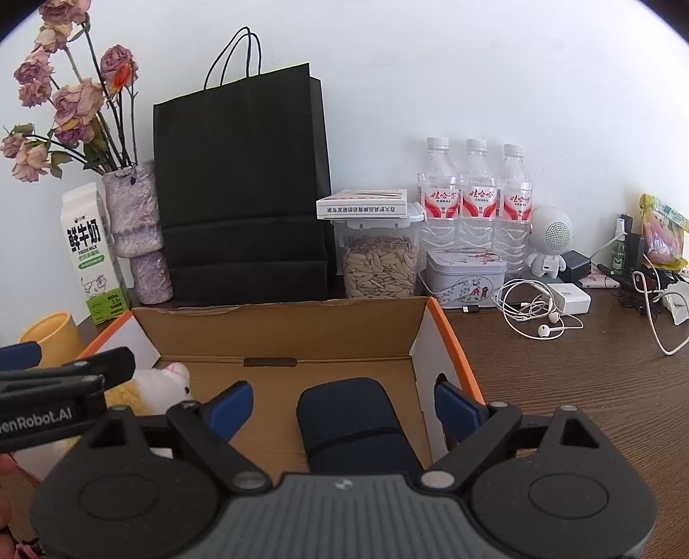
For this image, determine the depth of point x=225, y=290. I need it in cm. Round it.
46
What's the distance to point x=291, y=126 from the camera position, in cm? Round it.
35
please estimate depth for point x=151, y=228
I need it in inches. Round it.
17
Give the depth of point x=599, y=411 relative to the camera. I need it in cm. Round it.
22
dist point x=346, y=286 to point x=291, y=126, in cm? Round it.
23
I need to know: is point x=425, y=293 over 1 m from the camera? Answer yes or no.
no
